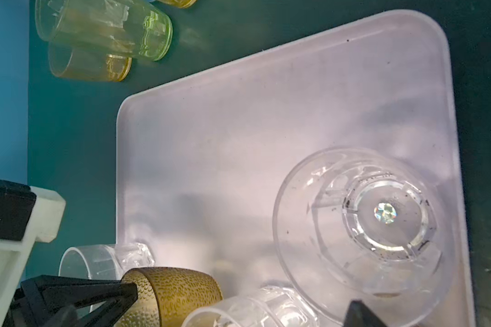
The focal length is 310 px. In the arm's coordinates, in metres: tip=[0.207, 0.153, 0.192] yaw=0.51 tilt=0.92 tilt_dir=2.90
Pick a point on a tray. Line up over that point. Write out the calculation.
Tray: pixel (215, 133)
Going straight down, the gripper lands at: (371, 239)
Error right in the image: about -0.147 m
Error up in the image: about 0.087 m
Image right, in the arm's axes = (cos(yaw), sin(yaw)) = (cos(0.51), sin(0.51)) = (0.873, 0.488)
Image up, in the arm's axes = (-sin(yaw), cos(yaw)) = (-0.488, 0.873)
Move = error right * image right + error up * image up = -0.147 * (0.873, 0.488) + 0.087 * (-0.488, 0.873) = (-0.171, 0.004) m
New position = tip + move = (0.207, 0.153) + (-0.171, 0.004) = (0.036, 0.157) m
Length of the move = sqrt((-0.171)^2 + 0.004^2) = 0.171 m
Lined up before moving (within 0.02 m)? 0.171 >= 0.02, so no
